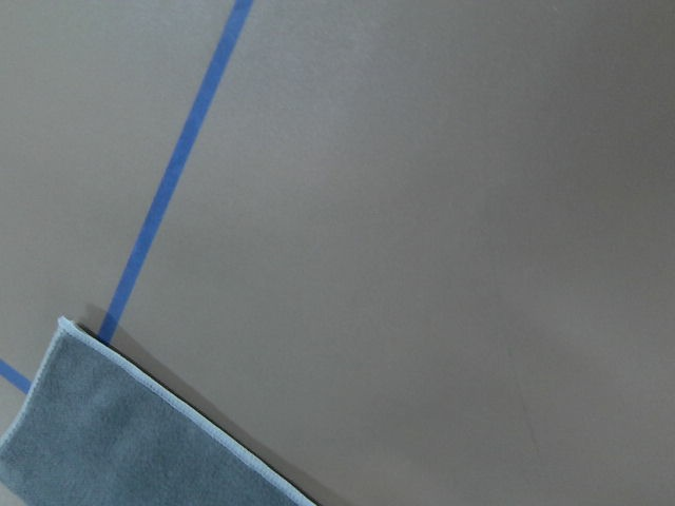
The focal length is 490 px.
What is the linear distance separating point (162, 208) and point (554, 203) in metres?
0.215

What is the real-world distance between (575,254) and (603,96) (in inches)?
2.89

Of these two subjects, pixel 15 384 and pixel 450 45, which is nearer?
pixel 450 45

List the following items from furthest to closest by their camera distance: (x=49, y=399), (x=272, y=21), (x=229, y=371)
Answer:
(x=49, y=399), (x=229, y=371), (x=272, y=21)

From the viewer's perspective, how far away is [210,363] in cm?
28.7

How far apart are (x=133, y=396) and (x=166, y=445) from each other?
3.6 cm

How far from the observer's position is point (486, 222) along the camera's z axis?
239 millimetres

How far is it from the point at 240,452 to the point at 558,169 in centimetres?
22.9

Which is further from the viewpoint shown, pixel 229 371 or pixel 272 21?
pixel 229 371

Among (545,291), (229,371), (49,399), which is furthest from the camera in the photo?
(49,399)

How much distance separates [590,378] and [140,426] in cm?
25.7

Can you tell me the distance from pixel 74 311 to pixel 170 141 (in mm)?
129

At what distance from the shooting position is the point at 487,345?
0.243 metres

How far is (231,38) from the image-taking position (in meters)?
0.269

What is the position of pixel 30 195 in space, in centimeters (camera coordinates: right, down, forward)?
(-20.1, -3.6, 31.7)

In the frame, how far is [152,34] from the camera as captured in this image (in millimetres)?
284

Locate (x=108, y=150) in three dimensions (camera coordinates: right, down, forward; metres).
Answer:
(-0.141, -0.062, 0.298)

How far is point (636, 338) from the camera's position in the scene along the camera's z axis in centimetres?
22.4

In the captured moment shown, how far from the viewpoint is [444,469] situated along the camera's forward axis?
253 millimetres

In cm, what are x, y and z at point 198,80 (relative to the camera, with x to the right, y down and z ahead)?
(-7.9, -9.7, 27.7)

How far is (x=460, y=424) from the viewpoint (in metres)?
0.249

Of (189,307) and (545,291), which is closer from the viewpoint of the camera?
(545,291)

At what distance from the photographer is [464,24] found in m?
0.236
